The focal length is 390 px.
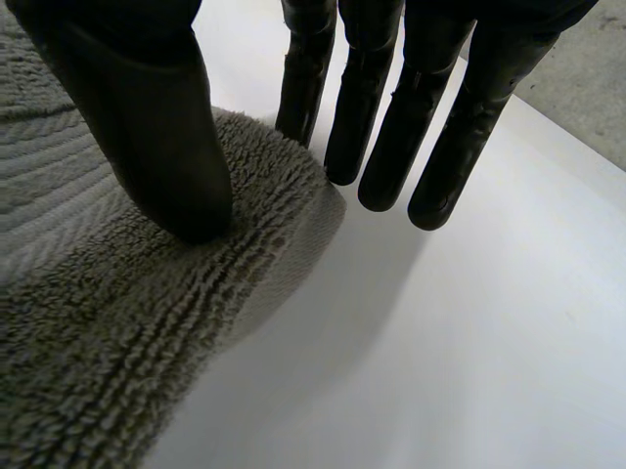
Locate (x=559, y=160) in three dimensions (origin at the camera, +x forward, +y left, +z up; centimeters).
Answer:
(36.6, -24.0, 6.8)

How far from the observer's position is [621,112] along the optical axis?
0.437 meters

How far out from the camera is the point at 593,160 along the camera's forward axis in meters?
0.422

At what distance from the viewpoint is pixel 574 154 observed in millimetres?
403

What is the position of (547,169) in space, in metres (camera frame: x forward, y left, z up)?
(0.332, -0.206, 0.054)

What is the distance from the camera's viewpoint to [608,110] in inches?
17.38

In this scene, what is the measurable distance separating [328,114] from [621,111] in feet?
1.312

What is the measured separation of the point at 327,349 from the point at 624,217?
0.346m

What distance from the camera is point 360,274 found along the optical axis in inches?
6.24

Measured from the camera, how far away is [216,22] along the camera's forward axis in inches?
9.88

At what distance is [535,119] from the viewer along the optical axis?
0.430m

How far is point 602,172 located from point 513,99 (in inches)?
4.98

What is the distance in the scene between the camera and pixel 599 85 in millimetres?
435

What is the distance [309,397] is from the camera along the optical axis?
0.395ft

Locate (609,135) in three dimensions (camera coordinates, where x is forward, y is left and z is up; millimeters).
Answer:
(451, -355, 114)
